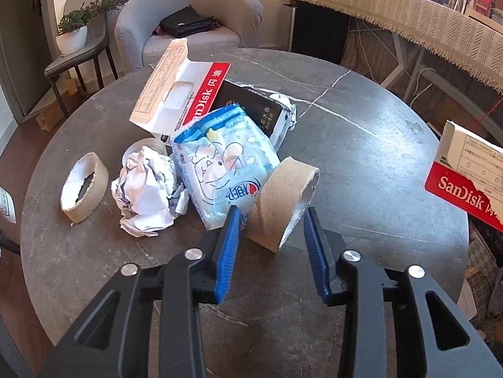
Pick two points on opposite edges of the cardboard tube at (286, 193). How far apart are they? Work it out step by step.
Actual size ≈ 5.4 cm
Edges: (258, 243), (304, 163)
Size in the image = sqrt((304 - 258)^2 + (243 - 163)^2) = 92 px
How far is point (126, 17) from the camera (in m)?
0.705
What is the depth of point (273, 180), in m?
0.122
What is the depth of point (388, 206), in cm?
15.5
